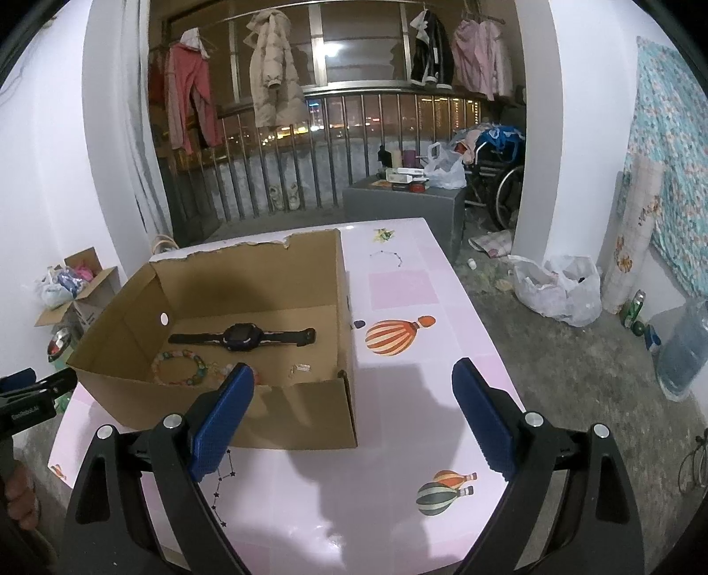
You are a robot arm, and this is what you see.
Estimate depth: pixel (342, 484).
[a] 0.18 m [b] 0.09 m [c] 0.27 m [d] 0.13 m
[a]
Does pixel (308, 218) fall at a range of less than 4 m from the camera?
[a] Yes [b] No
[a]
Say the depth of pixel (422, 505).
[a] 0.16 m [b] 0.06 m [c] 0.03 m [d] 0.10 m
[a]
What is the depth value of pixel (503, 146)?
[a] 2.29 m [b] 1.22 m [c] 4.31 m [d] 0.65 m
[b]
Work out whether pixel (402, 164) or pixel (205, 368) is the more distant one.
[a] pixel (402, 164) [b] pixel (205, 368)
[a]
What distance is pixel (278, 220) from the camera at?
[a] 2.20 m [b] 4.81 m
[a]
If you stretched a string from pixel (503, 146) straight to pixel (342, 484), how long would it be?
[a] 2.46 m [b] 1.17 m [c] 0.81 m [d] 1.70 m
[d]
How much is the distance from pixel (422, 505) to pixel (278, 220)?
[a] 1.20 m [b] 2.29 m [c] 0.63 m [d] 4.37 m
[b]
